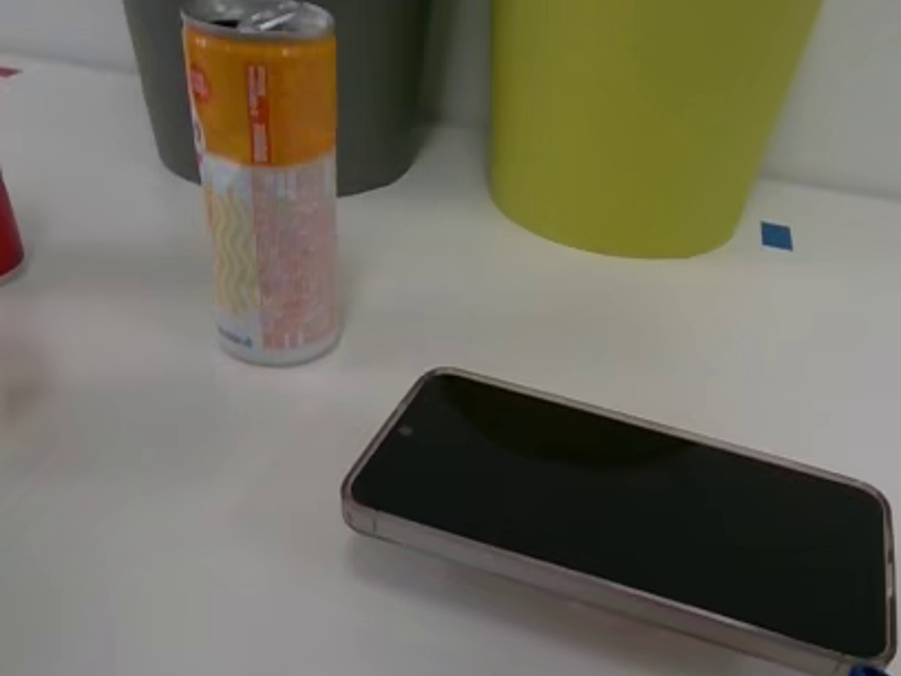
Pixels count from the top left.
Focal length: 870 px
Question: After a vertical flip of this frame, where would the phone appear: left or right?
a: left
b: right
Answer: b

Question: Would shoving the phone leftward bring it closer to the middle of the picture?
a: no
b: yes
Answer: b

